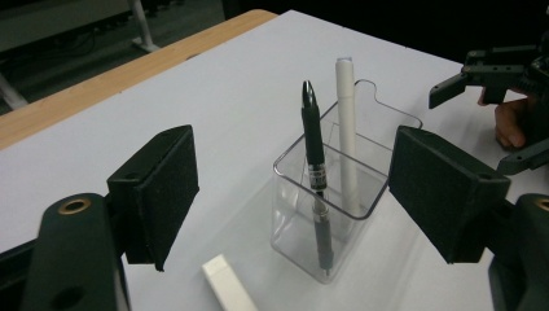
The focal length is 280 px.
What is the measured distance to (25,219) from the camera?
25.3cm

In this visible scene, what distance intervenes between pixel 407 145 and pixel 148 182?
0.255 ft

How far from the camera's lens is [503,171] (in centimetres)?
22.5

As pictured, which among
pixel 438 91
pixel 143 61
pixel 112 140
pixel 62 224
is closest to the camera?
pixel 62 224

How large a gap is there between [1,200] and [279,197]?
276 millimetres

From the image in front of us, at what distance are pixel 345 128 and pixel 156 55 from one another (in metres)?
0.414

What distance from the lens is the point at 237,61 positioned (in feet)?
1.467

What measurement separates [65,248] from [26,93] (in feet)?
6.200

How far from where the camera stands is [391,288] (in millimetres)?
221

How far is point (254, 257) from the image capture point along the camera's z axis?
0.236m

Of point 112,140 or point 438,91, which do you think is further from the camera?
point 112,140

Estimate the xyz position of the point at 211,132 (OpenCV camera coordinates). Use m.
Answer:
(-0.075, -0.027, 0.337)

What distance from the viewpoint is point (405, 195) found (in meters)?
0.093

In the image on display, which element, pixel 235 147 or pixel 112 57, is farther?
pixel 112 57

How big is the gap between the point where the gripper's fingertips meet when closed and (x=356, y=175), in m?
0.097

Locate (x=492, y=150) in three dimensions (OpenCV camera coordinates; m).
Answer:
(0.255, -0.006, 0.326)

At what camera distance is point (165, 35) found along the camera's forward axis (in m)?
1.867

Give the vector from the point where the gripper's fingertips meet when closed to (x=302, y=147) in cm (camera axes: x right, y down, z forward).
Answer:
(1.4, -0.1, 8.2)

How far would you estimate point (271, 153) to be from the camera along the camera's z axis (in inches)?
12.51

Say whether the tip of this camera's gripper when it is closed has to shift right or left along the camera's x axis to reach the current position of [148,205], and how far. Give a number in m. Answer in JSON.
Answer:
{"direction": "left", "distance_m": 0.036}

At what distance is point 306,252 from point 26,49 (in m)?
1.933

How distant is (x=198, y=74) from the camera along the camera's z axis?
0.420m

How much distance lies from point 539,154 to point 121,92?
0.456 metres

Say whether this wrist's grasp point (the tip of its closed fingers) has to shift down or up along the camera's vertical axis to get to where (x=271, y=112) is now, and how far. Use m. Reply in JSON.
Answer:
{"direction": "up", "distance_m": 0.052}

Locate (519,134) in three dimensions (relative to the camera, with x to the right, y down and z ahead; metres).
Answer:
(0.260, -0.023, 0.295)

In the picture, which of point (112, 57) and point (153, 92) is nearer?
point (153, 92)

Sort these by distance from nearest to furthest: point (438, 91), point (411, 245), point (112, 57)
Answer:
point (411, 245), point (438, 91), point (112, 57)
